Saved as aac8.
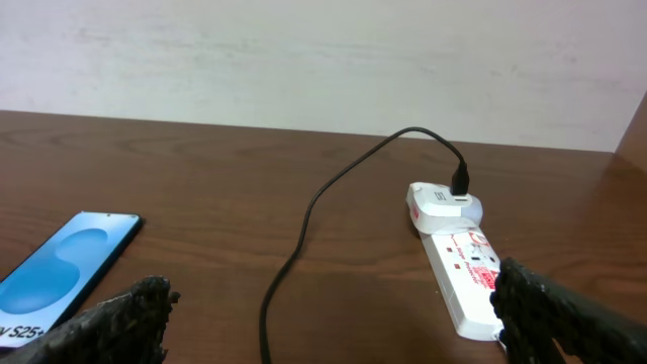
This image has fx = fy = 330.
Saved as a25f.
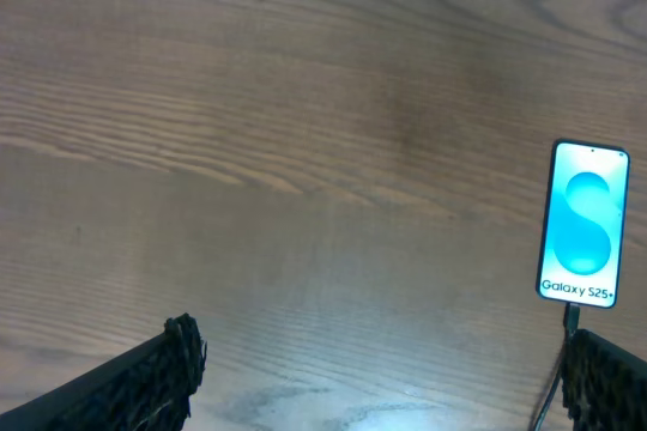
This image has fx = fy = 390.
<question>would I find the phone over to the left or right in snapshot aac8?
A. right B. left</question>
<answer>B.</answer>
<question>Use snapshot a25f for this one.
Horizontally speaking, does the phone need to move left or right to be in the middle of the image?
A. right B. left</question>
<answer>B.</answer>
